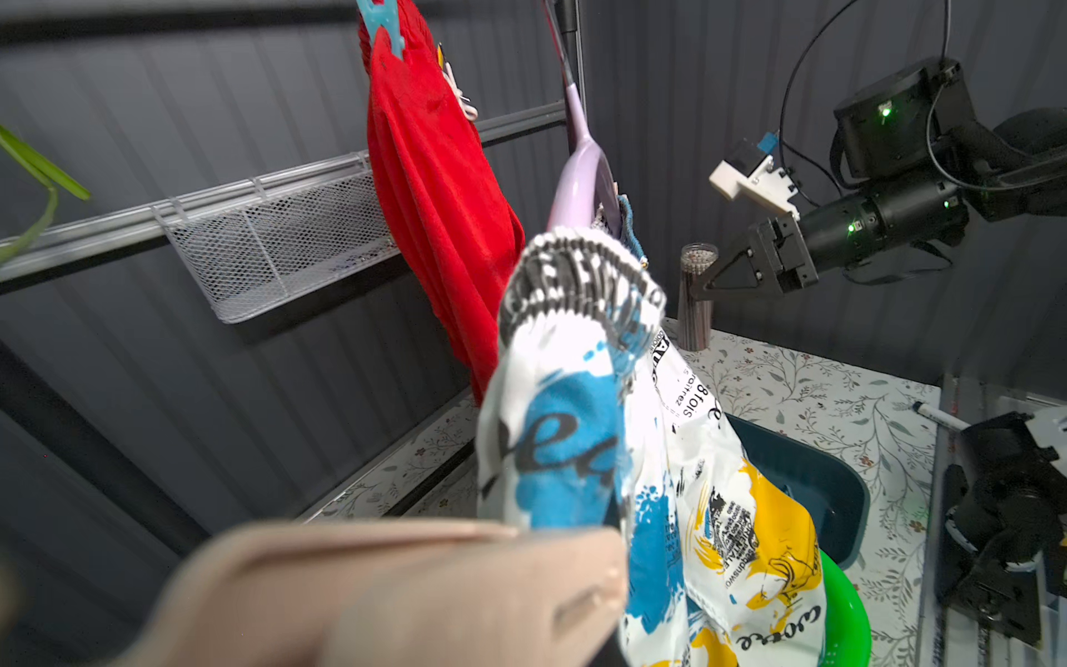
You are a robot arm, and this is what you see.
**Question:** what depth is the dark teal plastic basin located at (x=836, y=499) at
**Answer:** 48.2 centimetres

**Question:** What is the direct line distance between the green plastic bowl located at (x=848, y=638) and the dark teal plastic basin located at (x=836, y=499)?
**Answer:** 21.7 centimetres

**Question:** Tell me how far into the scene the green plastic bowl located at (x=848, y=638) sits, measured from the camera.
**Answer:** 31.2 centimetres

